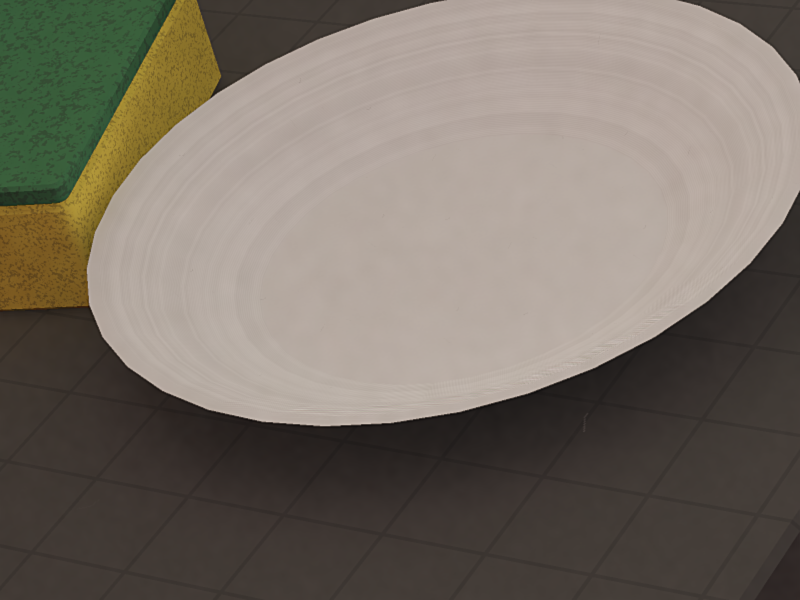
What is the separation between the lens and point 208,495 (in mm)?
820

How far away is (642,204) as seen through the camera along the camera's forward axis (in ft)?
2.842

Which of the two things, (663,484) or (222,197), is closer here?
(663,484)

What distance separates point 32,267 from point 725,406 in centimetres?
19.6

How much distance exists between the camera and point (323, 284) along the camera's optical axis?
0.872m

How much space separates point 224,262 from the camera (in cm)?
88.3

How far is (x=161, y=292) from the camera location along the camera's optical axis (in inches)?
34.09

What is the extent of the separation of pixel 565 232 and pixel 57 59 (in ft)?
0.501

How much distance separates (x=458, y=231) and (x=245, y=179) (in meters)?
0.064

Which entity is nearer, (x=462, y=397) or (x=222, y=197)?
(x=462, y=397)

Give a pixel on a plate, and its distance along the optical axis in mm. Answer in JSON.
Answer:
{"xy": [447, 208], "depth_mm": 886}

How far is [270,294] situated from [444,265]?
0.045m

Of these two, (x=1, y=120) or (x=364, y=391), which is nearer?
(x=364, y=391)

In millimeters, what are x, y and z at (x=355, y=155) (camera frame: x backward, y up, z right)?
(-912, 38, -12)

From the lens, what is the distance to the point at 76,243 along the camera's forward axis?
883 millimetres

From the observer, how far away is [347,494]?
0.807 metres

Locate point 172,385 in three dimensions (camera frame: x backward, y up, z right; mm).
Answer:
(-817, -20, -54)

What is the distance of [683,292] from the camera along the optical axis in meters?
0.810
